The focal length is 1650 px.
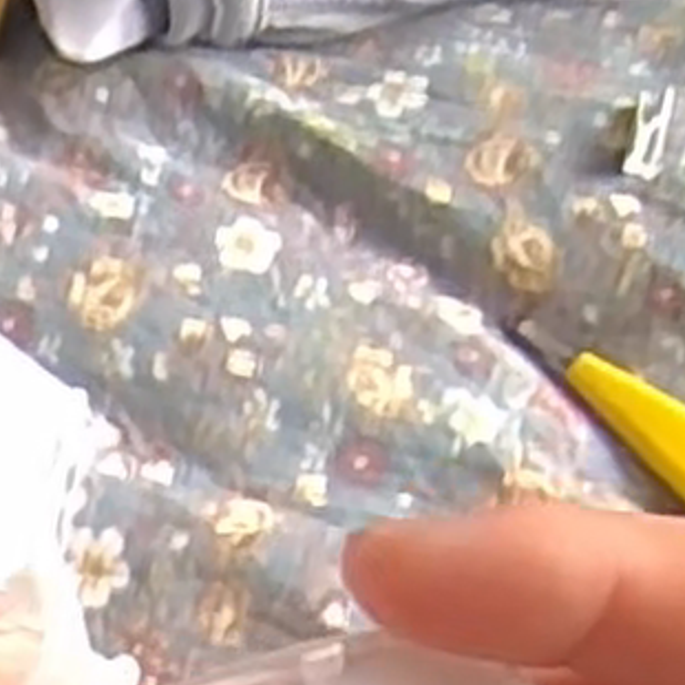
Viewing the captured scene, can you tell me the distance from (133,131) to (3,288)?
0.044 meters

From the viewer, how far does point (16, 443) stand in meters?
0.270

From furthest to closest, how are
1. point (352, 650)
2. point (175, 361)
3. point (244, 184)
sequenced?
point (244, 184)
point (175, 361)
point (352, 650)

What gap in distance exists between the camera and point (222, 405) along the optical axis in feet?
0.905

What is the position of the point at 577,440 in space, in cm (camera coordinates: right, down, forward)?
(4.0, 1.7, 27.9)

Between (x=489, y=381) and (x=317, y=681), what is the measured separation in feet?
0.410

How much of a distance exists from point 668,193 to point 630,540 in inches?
6.28

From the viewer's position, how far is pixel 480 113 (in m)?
0.311

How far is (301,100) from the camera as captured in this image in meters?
0.314

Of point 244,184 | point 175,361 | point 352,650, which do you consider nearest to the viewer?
point 352,650

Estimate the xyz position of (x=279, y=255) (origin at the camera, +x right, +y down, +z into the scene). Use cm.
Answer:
(-1.1, -1.5, 29.4)

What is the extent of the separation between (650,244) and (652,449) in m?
0.038

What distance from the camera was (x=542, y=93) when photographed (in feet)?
1.033

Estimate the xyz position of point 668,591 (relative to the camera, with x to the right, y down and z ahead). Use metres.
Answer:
(0.029, 0.022, 0.146)

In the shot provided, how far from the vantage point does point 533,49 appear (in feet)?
1.074

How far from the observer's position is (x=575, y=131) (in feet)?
1.005

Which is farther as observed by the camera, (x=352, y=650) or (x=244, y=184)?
(x=244, y=184)

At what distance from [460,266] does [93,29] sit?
7.6 cm

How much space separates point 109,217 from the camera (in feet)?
0.965

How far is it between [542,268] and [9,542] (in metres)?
0.104

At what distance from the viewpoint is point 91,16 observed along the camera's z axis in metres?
0.292
